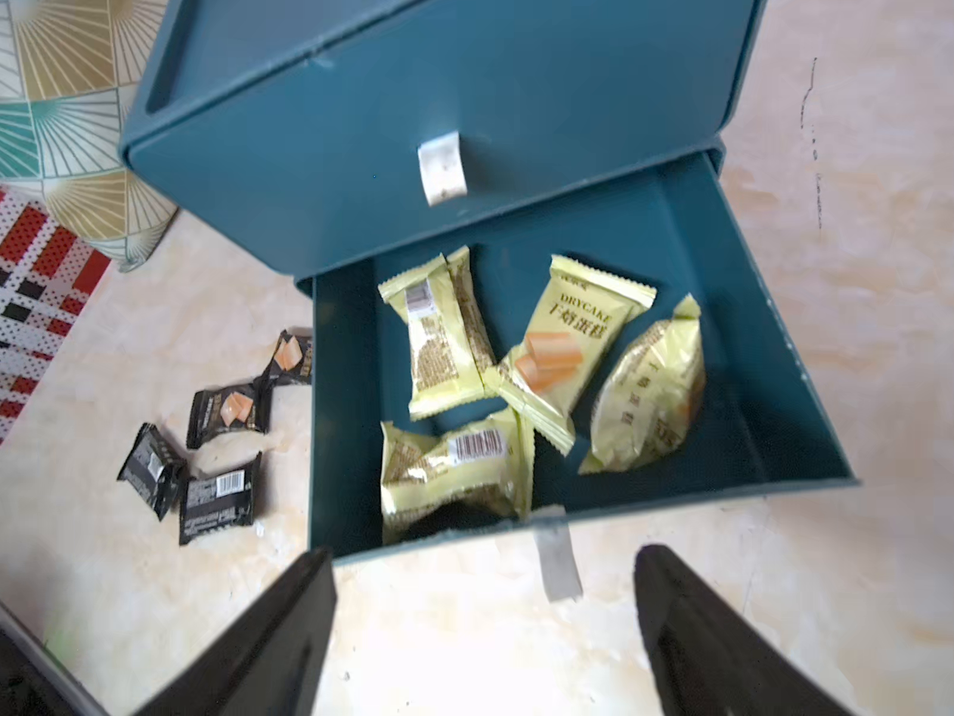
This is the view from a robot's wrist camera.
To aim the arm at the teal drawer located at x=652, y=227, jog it nine centimetres to the right and five centimetres up.
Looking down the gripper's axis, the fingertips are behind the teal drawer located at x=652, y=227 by sixteen centimetres.
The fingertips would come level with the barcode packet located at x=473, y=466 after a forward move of eight centimetres.
